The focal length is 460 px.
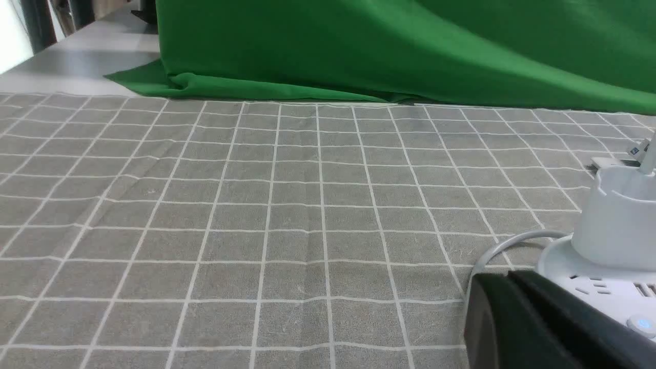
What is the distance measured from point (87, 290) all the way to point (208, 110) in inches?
12.21

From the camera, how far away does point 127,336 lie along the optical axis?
29.4 centimetres

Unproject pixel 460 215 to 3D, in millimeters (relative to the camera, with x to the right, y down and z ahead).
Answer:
(118, 23, 417)

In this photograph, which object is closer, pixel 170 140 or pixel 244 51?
pixel 170 140

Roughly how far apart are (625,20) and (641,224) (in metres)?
0.417

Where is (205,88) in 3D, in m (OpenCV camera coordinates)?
(-0.162, -0.133, 0.607)

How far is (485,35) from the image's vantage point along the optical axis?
595 millimetres

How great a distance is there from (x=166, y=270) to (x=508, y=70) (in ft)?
1.603

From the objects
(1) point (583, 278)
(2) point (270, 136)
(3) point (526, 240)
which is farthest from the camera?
(2) point (270, 136)

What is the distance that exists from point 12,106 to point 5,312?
14.50 inches

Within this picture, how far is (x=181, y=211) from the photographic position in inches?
15.95

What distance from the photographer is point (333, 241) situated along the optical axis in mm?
380

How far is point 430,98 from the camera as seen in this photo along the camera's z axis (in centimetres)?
62.6

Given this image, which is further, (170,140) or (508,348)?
(170,140)

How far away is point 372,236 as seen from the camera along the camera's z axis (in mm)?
387

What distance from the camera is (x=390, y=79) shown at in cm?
61.1

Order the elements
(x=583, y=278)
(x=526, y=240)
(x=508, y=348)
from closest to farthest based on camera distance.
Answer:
1. (x=508, y=348)
2. (x=583, y=278)
3. (x=526, y=240)

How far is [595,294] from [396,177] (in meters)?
0.214

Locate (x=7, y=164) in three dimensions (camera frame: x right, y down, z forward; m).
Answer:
(-0.319, -0.026, 0.460)

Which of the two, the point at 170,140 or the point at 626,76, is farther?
the point at 626,76

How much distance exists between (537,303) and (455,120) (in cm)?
51.7

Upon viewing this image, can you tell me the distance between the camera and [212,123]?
55.4cm

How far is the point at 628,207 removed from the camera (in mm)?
299
